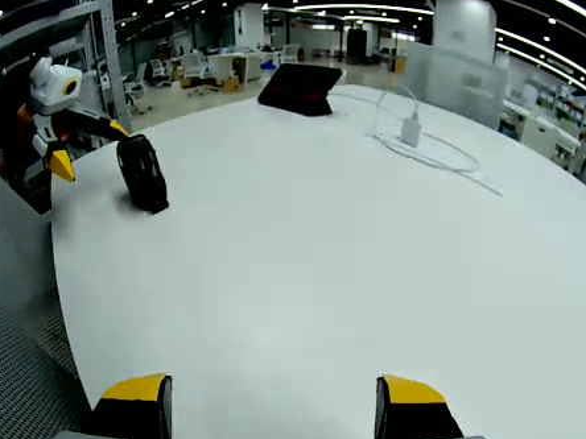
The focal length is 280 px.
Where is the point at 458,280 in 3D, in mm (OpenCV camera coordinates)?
(160, 55, 230)

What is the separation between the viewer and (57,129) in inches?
11.48

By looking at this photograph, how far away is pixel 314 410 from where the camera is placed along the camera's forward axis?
145 millimetres

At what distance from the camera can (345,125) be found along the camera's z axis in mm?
537

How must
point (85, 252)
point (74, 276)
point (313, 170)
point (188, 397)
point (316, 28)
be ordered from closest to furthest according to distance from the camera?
point (188, 397) < point (74, 276) < point (85, 252) < point (313, 170) < point (316, 28)

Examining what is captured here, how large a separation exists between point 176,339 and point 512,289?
319 mm

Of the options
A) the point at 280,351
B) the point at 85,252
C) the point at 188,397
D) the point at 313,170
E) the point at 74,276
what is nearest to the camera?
the point at 188,397

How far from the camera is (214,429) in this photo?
0.132 meters

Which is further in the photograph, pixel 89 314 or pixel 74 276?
pixel 74 276

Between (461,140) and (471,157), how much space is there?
95mm

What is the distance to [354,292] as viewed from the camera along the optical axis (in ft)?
0.727

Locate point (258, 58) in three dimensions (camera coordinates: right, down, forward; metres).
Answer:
(-0.496, -2.511, 3.804)

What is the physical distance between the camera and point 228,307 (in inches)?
8.15

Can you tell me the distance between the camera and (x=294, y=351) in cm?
18.0

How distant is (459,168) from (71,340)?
57.4cm

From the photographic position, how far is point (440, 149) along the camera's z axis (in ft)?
1.557

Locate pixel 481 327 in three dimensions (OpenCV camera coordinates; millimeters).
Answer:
(164, 88, 188)

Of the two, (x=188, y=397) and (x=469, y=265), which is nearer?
(x=188, y=397)

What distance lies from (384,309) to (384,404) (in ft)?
0.461

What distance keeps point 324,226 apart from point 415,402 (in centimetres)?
22.3

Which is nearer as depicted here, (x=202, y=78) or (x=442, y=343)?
(x=442, y=343)

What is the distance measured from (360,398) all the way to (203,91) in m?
4.251

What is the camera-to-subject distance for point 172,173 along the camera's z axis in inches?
15.03
